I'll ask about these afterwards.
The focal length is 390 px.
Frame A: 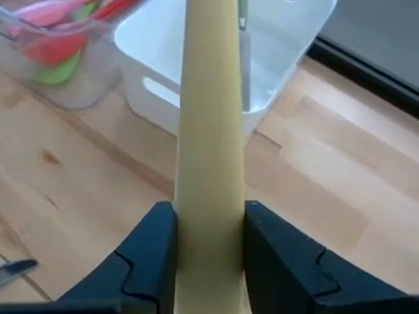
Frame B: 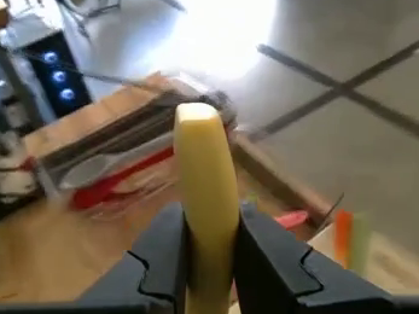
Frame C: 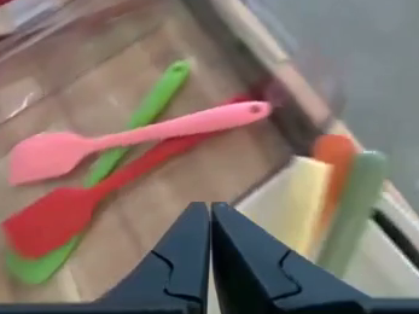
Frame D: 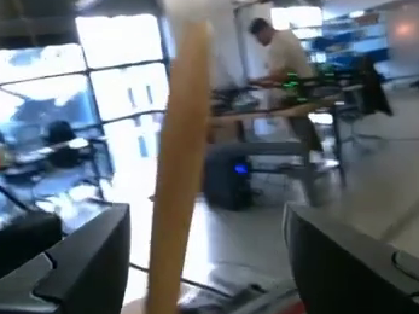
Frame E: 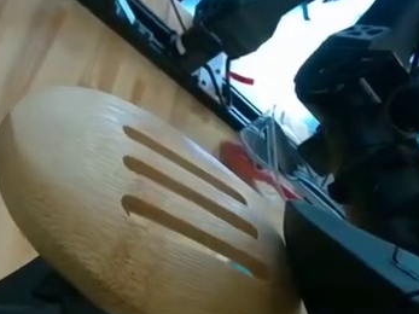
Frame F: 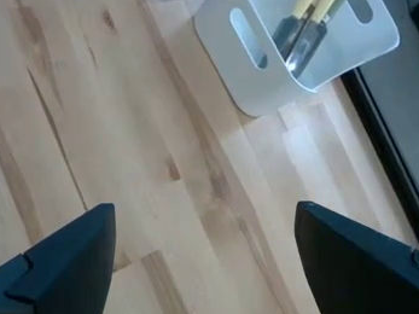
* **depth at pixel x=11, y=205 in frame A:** 30.6 centimeters
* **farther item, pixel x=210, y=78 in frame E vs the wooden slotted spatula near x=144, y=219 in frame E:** pixel x=210, y=78 in frame E
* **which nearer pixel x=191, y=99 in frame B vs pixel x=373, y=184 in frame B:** pixel x=191, y=99 in frame B
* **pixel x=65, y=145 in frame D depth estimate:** 441.9 centimeters
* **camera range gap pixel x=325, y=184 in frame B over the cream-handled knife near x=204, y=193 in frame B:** 153.4 centimeters
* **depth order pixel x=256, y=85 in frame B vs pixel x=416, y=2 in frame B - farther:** pixel x=416, y=2 in frame B
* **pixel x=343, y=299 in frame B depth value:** 5.9 centimeters
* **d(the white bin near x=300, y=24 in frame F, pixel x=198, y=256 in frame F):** 25.3 centimeters
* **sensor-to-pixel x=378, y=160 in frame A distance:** 38.9 centimeters
